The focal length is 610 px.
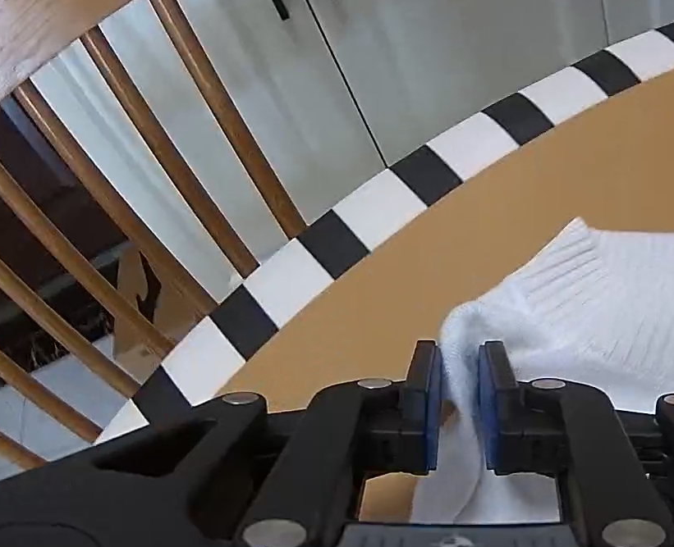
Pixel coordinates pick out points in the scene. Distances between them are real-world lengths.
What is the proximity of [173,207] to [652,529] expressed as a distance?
2.957ft

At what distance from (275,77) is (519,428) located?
0.804 meters

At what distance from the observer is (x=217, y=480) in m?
0.082

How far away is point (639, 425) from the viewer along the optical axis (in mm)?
89

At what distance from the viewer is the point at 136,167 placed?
0.854 metres

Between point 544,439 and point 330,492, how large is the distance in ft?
0.134

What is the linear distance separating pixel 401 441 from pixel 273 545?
0.041m

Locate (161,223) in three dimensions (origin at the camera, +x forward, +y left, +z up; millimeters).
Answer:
(921, 272, 71)

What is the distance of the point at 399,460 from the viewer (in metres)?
0.103

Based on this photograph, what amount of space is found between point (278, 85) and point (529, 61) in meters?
0.383

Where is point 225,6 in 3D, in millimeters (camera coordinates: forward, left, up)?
(754, 159, 344)

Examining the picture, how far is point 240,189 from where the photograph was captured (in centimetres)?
91.7

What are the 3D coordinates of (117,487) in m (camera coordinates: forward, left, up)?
(0.073, 0.029, -0.028)

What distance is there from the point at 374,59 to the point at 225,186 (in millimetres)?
288

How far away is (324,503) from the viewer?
2.84 inches

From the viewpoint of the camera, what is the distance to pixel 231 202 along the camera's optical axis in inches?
36.70

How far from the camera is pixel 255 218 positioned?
0.957m

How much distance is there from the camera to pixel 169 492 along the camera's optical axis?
7.3cm
